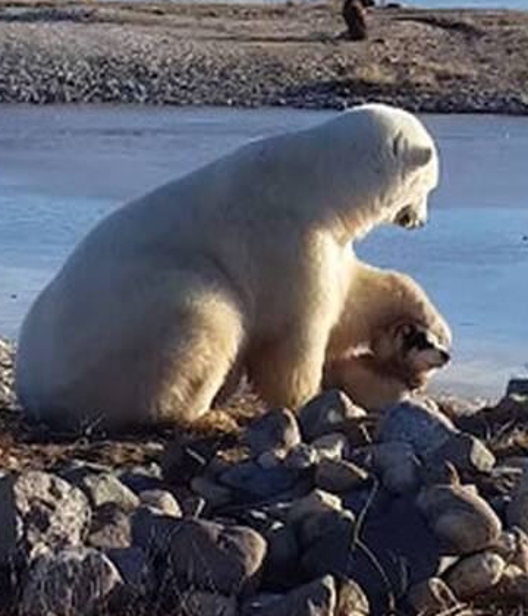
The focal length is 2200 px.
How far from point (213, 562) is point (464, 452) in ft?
3.69

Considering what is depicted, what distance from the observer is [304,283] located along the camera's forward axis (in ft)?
28.2

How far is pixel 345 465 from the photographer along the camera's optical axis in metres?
6.33

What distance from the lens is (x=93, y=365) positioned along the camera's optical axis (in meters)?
8.47

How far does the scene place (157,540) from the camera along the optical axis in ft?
18.4

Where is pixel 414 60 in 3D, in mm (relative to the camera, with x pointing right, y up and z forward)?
(2211, 3636, 32178)

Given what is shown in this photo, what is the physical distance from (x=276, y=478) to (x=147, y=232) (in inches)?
95.5

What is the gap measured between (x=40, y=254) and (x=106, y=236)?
274 inches

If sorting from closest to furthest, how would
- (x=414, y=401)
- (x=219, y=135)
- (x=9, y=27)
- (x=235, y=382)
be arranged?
1. (x=414, y=401)
2. (x=235, y=382)
3. (x=219, y=135)
4. (x=9, y=27)

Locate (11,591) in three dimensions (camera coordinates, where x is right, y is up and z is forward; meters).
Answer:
(-0.63, -0.71, 5.52)

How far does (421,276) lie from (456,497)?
8.89 m

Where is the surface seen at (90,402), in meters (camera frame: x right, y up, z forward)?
(-0.67, -0.36, 8.47)

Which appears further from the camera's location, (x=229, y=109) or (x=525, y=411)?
(x=229, y=109)

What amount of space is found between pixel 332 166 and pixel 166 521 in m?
3.27

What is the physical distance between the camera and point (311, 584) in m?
5.44

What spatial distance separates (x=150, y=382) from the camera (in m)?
8.40

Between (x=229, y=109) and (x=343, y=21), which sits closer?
(x=229, y=109)

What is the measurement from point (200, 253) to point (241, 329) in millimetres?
338

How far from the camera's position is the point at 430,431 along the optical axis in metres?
6.90

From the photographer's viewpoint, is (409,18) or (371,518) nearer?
(371,518)

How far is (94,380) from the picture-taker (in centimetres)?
847

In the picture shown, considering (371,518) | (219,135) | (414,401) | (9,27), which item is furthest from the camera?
(9,27)

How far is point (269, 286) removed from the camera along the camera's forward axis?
858 centimetres
